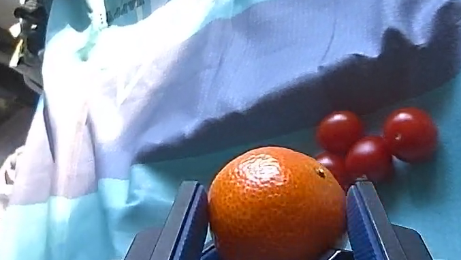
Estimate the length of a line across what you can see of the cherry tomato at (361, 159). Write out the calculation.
Actual size: about 2.7 cm
Edge pixels: (344, 159), (393, 159)
Size in the image = 393 - 344 = 49 px
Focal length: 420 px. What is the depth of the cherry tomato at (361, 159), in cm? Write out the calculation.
Depth = focal length * actual size / size in the image = 420 * 2.7 / 49 = 23.1 cm
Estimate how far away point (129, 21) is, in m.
0.546
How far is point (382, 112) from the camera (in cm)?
25.1
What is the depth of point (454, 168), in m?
0.208
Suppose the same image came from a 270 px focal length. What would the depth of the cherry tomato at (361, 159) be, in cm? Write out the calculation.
Depth = focal length * actual size / size in the image = 270 * 2.7 / 49 = 14.9 cm
